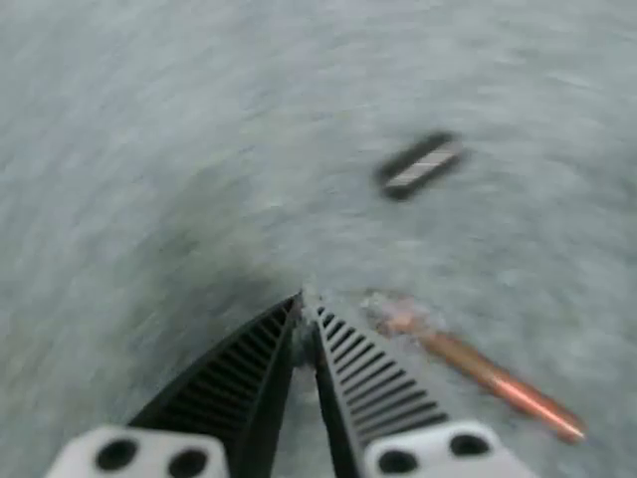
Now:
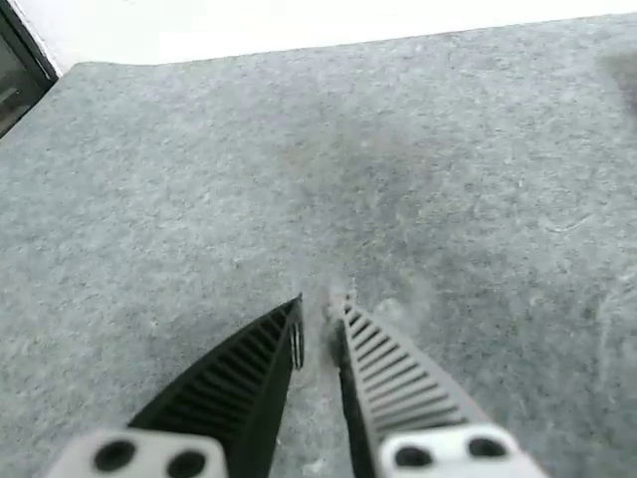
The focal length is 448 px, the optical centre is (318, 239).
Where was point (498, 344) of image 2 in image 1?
[518, 235]
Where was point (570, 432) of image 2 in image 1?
[608, 336]
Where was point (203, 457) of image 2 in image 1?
on the gripper
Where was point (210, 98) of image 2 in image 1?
out of view
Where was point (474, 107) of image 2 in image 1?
out of view
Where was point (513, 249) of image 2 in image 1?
[536, 115]
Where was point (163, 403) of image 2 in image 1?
on the gripper
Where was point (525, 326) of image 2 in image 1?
[551, 211]
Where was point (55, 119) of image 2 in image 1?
out of view
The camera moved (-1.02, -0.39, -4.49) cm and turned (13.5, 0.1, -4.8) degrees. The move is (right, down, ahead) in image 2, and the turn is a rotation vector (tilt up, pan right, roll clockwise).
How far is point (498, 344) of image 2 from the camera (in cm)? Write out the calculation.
Same point in image 1: (518, 235)
Lens distortion: small
Corrected for the turn = (518, 235) rotated by (-13.5, -0.1, 4.8) degrees = (518, 360)
Disparity in x = 518 - 498 = 20 px
Pixels from centre = 518 - 318 = 200 px
Depth = (focal length * move right - pixels from centre * move ahead) / disparity = (448 * (-1.02) - 200 * (-4.49)) / 20 = (-456.96 - (-898)) / 20 = 441.04 / 20 = 22.1 cm
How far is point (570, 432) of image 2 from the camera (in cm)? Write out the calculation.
Same point in image 1: (608, 336)
Lens distortion: small
Corrected for the turn = (608, 336) rotated by (-13.5, -0.1, 4.8) degrees = (619, 482)
Disparity in y = 482 - 432 = 50 px
Pixels from centre = 482 - 239 = 243 px
Depth = (focal length * move down - pixels from centre * move ahead) / disparity = (448 * (-0.39) - 243 * (-4.49)) / 50 = (-174.72 - (-1091.07)) / 50 = 916.35 / 50 = 18.3 cm
